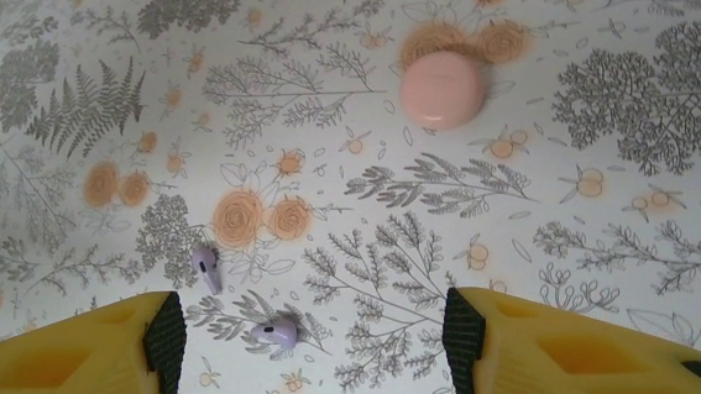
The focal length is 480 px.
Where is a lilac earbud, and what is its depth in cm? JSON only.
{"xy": [204, 261], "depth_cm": 32.3}
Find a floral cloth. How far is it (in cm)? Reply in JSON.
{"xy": [213, 10], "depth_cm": 41.9}
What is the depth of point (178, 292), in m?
0.339
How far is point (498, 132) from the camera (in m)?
0.278
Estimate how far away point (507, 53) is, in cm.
29.1
